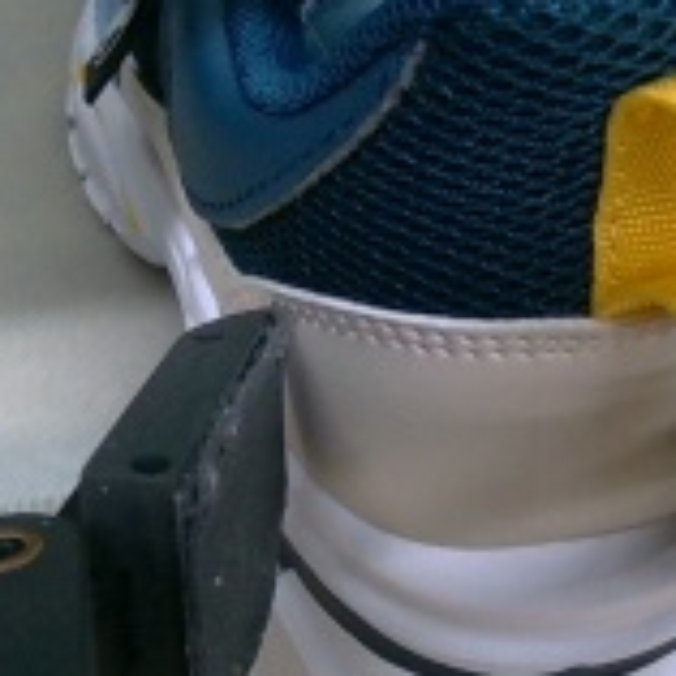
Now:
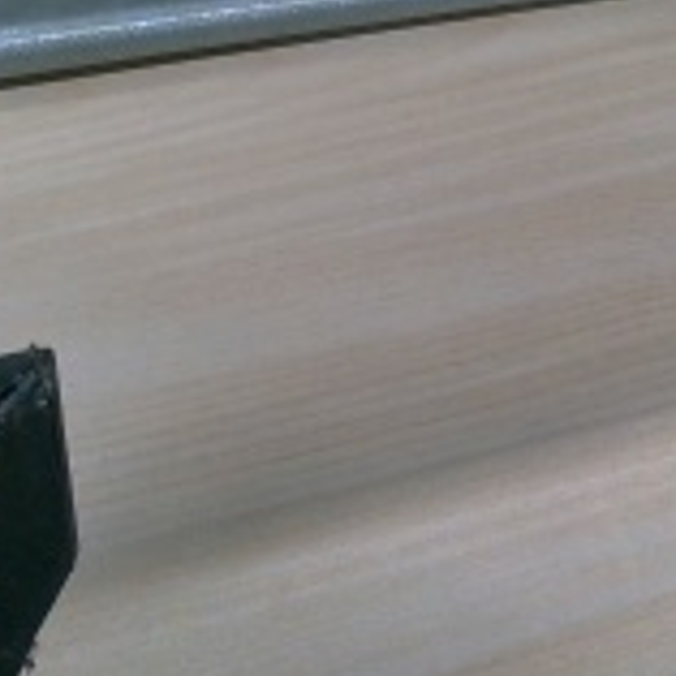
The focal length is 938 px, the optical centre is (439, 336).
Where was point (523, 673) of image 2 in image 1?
out of view
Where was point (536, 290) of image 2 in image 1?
out of view
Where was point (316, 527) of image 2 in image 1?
out of view
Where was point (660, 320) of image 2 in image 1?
out of view
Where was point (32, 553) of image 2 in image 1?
on the gripper
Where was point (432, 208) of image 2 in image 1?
out of view
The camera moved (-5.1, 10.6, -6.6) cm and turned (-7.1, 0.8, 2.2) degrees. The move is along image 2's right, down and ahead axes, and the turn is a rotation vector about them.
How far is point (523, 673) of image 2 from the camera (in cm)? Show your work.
Same point in image 1: out of view, so can't triangulate
Estimated depth ≈ 14.4 cm
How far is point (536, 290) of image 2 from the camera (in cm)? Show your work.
Same point in image 1: out of view, so can't triangulate
Estimated depth ≈ 18.0 cm
